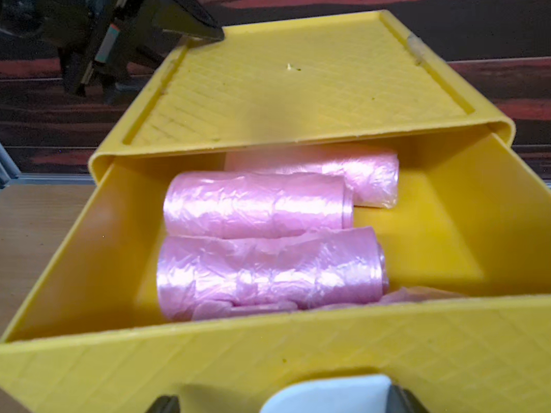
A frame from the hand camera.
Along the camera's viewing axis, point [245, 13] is 0.42 m out.
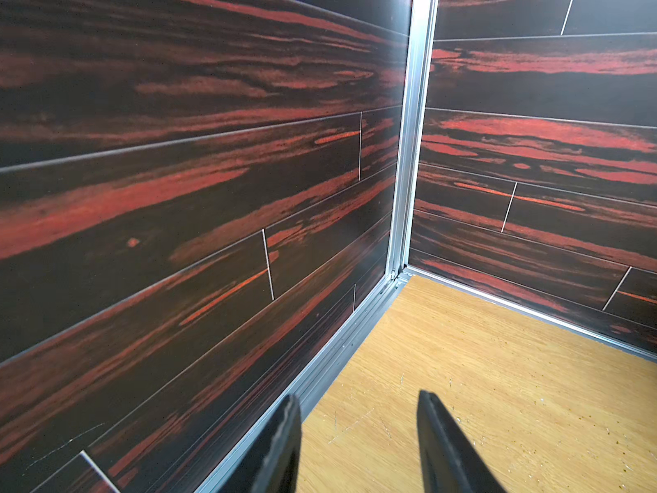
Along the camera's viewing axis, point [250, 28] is 0.27 m out.
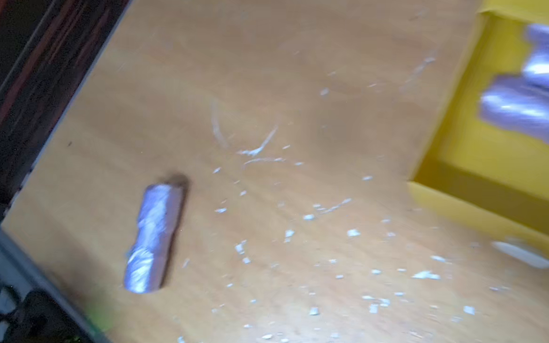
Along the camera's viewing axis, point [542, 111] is 0.22 m out.
